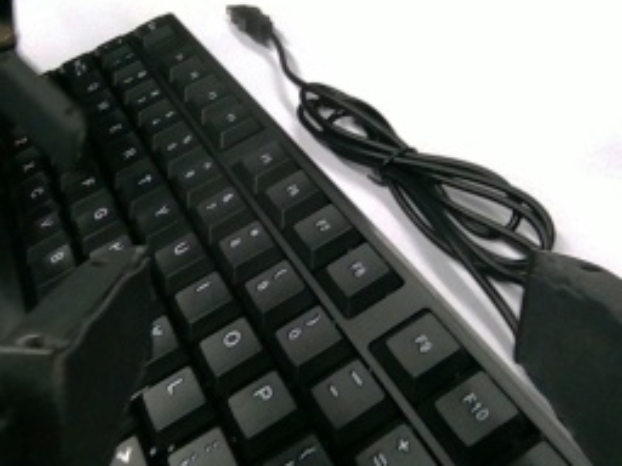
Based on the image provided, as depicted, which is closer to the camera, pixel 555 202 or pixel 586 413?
pixel 586 413

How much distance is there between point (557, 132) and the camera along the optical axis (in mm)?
200

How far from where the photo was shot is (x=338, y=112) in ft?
0.715

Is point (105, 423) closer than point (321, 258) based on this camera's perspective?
Yes

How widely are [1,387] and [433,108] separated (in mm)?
193

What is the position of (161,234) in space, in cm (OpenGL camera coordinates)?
(-4.9, 0.0, -17.0)

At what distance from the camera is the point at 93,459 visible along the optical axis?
0.070m

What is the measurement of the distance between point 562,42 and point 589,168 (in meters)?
0.076

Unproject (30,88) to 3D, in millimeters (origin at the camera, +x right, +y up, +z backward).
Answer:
(-94, 49, -172)

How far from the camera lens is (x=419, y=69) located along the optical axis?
0.237 metres

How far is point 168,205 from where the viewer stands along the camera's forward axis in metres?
0.177

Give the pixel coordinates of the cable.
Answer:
(423, 178)

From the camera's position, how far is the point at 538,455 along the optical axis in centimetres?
11.1

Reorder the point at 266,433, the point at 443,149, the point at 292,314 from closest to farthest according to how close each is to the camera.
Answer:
the point at 266,433 < the point at 292,314 < the point at 443,149

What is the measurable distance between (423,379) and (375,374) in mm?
12

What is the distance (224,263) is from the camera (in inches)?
6.26

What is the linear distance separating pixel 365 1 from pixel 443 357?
0.215 meters

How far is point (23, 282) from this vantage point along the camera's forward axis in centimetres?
17.0
